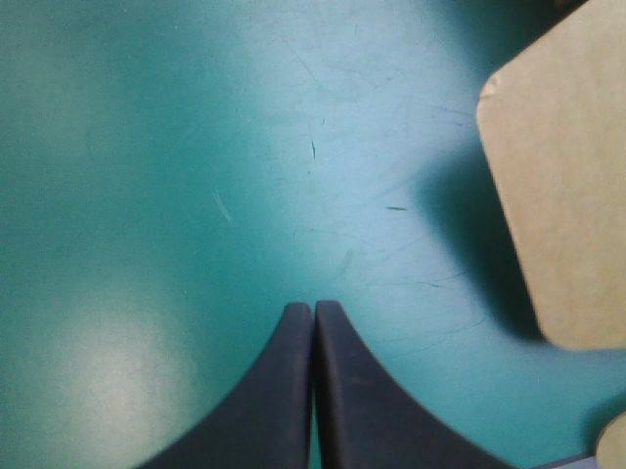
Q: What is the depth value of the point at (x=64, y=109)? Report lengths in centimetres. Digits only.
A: 25.4
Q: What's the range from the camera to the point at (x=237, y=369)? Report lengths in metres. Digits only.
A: 0.229
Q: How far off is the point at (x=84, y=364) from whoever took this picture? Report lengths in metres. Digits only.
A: 0.232
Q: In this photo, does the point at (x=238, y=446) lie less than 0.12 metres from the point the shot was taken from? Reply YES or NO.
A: YES
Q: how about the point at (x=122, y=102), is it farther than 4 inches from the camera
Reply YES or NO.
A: YES
